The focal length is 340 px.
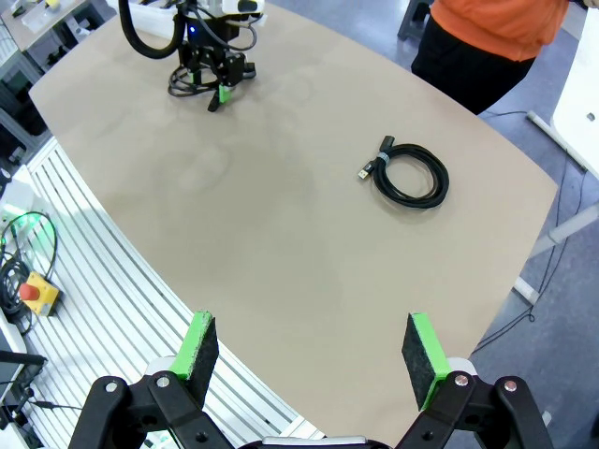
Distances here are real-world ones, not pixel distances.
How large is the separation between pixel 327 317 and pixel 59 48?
2926 mm

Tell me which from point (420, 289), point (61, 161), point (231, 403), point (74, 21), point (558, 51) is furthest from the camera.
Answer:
point (558, 51)

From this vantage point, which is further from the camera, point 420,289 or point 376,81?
point 376,81

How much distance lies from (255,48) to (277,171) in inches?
12.68

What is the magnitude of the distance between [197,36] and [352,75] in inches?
12.09

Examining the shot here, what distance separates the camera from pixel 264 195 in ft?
1.75

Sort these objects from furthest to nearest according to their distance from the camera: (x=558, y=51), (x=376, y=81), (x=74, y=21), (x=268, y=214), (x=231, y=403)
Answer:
1. (x=558, y=51)
2. (x=74, y=21)
3. (x=376, y=81)
4. (x=231, y=403)
5. (x=268, y=214)

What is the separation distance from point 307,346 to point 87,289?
0.53 metres

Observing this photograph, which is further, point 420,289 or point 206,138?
point 206,138

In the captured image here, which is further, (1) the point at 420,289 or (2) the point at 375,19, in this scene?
(2) the point at 375,19

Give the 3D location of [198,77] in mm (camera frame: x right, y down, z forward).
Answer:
(-188, -288, 564)

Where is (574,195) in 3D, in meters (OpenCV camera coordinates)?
(1.550, -0.206, 1.456)

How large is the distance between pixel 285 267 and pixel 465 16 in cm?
59.9

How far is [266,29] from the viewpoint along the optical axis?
0.67 metres

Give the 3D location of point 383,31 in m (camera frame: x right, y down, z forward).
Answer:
(0.547, -1.324, 1.911)

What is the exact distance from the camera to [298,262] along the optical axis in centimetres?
49.5

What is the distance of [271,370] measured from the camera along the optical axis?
0.45 m

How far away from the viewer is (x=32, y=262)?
2.216 feet

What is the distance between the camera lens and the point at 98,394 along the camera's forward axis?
0.08 m

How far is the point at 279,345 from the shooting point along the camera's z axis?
1.498ft

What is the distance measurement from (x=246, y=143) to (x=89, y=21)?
91.13 inches

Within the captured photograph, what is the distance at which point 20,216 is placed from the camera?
0.68 meters

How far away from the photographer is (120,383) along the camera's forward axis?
89mm
